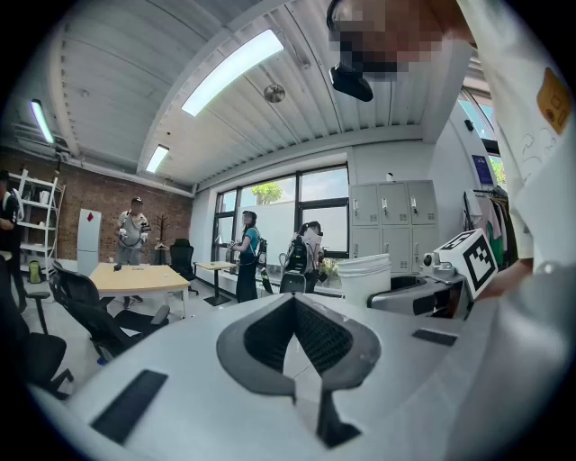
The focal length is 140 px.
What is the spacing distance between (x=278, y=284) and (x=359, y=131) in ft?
9.69

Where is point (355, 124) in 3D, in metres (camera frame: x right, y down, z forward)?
(0.944, -1.524, 1.586)

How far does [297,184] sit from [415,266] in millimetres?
2186

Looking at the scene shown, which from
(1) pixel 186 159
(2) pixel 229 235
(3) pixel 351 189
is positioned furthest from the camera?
(2) pixel 229 235

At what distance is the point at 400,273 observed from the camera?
102.5 centimetres

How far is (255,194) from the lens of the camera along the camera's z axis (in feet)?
10.07

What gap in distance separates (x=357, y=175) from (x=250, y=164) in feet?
6.85

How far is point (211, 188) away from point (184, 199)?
1185 millimetres

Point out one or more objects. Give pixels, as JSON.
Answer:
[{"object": "windows", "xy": [281, 218]}, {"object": "cups", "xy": [364, 278]}]

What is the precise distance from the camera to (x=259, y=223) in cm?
290.7

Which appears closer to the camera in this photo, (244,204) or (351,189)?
(351,189)

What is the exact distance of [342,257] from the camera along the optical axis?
202.4cm

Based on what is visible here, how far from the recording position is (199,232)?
3543 mm

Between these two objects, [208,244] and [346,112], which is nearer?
[346,112]

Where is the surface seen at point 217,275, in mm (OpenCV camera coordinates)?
(-1388, 881, 2332)

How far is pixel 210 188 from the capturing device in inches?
138.71

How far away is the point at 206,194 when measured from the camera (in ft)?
11.83

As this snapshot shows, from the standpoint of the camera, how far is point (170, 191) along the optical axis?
313.1 centimetres
